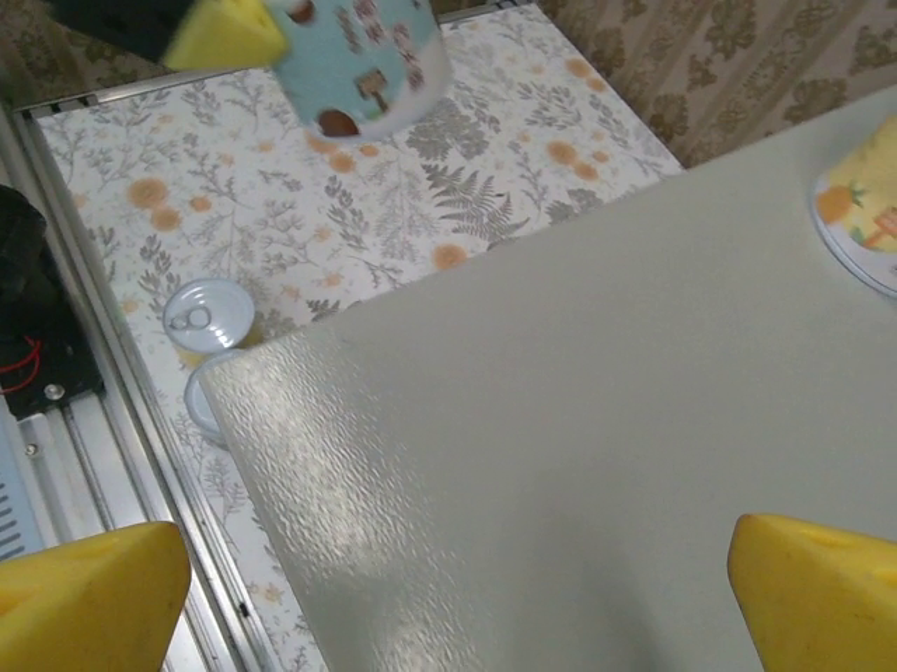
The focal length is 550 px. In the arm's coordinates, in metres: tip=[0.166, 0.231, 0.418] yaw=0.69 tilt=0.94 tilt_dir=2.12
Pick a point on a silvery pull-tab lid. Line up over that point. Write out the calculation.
Silvery pull-tab lid: pixel (210, 314)
Spot straight below the gripper: (417, 571)
Error right in the picture ≈ -0.146 m
Error up in the picture ≈ 0.225 m
Picture right, in the arm's axes = (cos(yaw), sin(yaw)) = (cos(0.69), sin(0.69)) = (0.771, 0.637)
Picture up, in the arm's axes = (-sin(yaw), cos(yaw)) = (-0.637, 0.771)
Move = error right * picture right + error up * picture up = -0.146 * (0.771, 0.637) + 0.225 * (-0.637, 0.771) = (-0.256, 0.080) m
Goal = tip + move = (0.166, 0.231) + (-0.256, 0.080) = (-0.090, 0.311) m
Length of the move = sqrt((-0.256)^2 + 0.080^2) = 0.268 m
Lined up before the move (within 0.02 m)? 0.268 >= 0.02, so no
